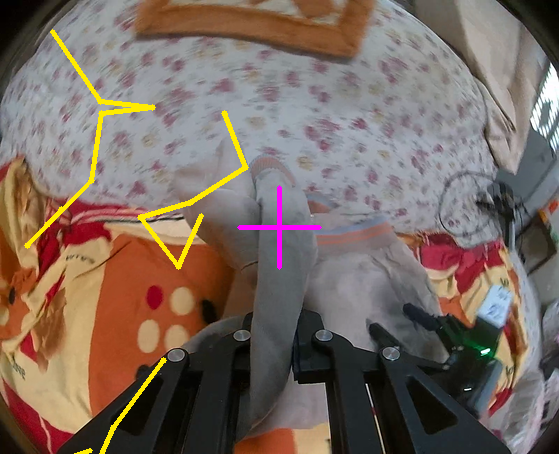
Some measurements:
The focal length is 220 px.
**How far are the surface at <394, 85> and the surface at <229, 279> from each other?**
0.473 m

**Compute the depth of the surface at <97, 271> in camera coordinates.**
0.227 m

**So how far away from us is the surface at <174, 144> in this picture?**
0.292 m

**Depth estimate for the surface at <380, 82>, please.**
0.309 m

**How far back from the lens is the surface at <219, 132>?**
0.303 m

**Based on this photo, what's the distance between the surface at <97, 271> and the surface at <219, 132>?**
0.286 m

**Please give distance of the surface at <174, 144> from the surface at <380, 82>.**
0.394 m

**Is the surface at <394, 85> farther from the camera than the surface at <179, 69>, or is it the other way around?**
the surface at <394, 85>

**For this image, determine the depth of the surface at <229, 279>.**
0.287 m

